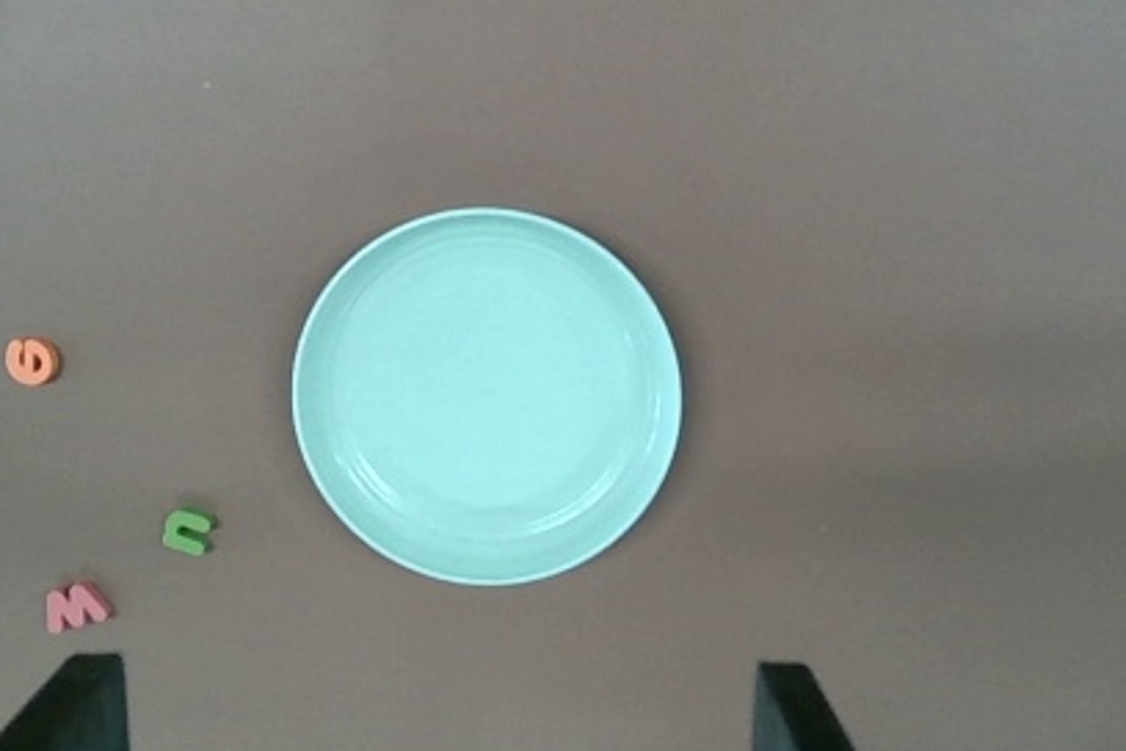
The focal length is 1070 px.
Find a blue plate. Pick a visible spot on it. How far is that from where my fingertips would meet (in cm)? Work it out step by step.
Where the fingertips would meet: pixel (449, 686), depth: about 16.4 cm
Blue plate: pixel (487, 374), depth: about 56.2 cm
Forward = object depth - fingertip depth = 56.2 - 16.4 = 39.8 cm
Right of the fingertips: about -0.7 cm
Down from the fingertips: about -1.9 cm
Straight-line distance = sqrt(forward^2 + right^2 + down^2) = sqrt(39.8^2 + (-0.7)^2 + (-1.9)^2) = 39.9 cm
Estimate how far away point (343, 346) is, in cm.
55.8
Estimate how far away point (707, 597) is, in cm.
58.3
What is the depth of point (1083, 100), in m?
0.53
